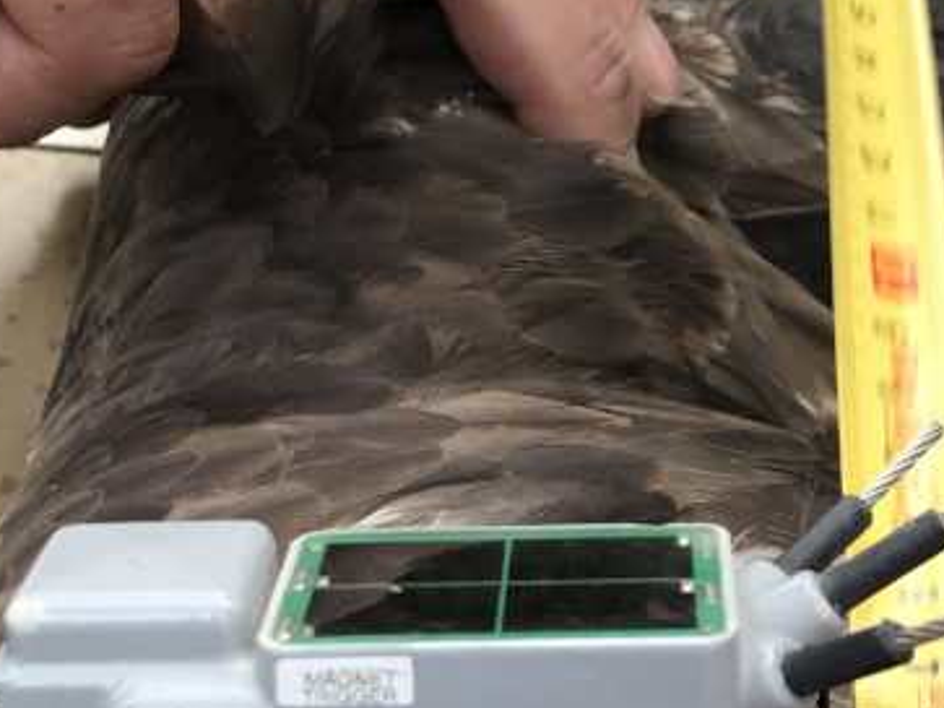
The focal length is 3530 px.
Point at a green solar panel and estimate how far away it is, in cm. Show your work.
Location: (500, 584)
Opposite edges: (287, 589), (719, 579)
Apparent span = sqrt((719 - 287)^2 + (589 - 579)^2) = 432 px
Real span ≈ 4.2 cm
Depth = focal length * real span / apparent span = 3530 * 4.2 / 432 = 34.3 cm
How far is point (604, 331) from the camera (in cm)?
52.1
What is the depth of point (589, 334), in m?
0.518
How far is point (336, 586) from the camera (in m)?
0.349
